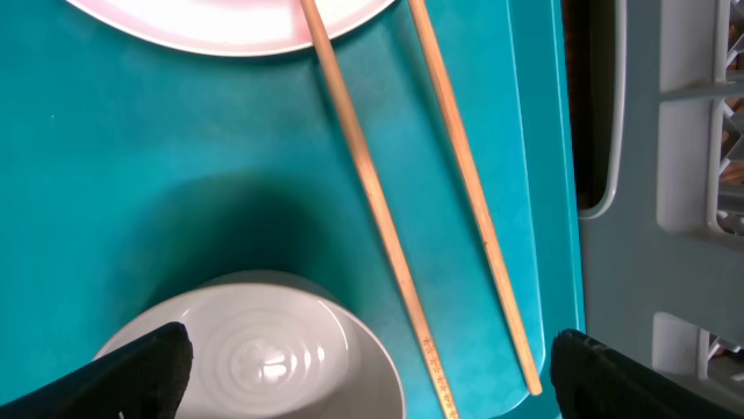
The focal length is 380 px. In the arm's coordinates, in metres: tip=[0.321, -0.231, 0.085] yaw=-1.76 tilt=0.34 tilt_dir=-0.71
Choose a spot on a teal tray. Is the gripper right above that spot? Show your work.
Teal tray: at (140, 139)
Going straight down, the gripper lands at: (339, 251)
Gap right in the picture: about -0.084 m
Gap up in the picture: about 0.051 m
Picture right, in the arm's axes = (cos(yaw), sin(yaw)) = (cos(-1.76), sin(-1.76)) = (-0.188, -0.982)
Picture up, in the arm's axes = (-sin(yaw), cos(yaw)) = (0.982, -0.188)
Move = gap right * picture right + gap up * picture up = -0.084 * (-0.188, -0.982) + 0.051 * (0.982, -0.188) = (0.066, 0.073) m
New position = tip + move = (0.321, -0.231) + (0.066, 0.073) = (0.387, -0.158) m
Length of the move = sqrt(0.066^2 + 0.073^2) = 0.098 m
Lined up (within 0.02 m)? 0.098 >= 0.02, so no
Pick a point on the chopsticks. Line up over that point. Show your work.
Chopsticks: at (384, 221)
Going straight down, the gripper lands at: (339, 251)
Gap right in the picture: about 0.017 m
Gap up in the picture: about 0.018 m
Picture right, in the arm's axes = (cos(yaw), sin(yaw)) = (cos(-1.76), sin(-1.76)) = (-0.188, -0.982)
Picture up, in the arm's axes = (-sin(yaw), cos(yaw)) = (0.982, -0.188)
Move = gap right * picture right + gap up * picture up = 0.017 * (-0.188, -0.982) + 0.018 * (0.982, -0.188) = (0.014, -0.020) m
New position = tip + move = (0.321, -0.231) + (0.014, -0.020) = (0.335, -0.251) m
Length of the move = sqrt(0.014^2 + (-0.020)^2) = 0.024 m
Lined up to begin with (within 0.02 m)? 0.024 >= 0.02, so no
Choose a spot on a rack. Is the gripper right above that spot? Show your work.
Rack: at (686, 139)
Going straight down, the gripper lands at: (339, 251)
Gap right in the picture: about 0.121 m
Gap up in the picture: about 0.054 m
Picture right, in the arm's axes = (cos(yaw), sin(yaw)) = (cos(-1.76), sin(-1.76)) = (-0.188, -0.982)
Picture up, in the arm's axes = (-sin(yaw), cos(yaw)) = (0.982, -0.188)
Move = gap right * picture right + gap up * picture up = 0.121 * (-0.188, -0.982) + 0.054 * (0.982, -0.188) = (0.030, -0.129) m
New position = tip + move = (0.321, -0.231) + (0.030, -0.129) = (0.351, -0.360) m
Length of the move = sqrt(0.030^2 + (-0.129)^2) = 0.132 m
Lined up (within 0.02 m)? 0.132 >= 0.02, so no
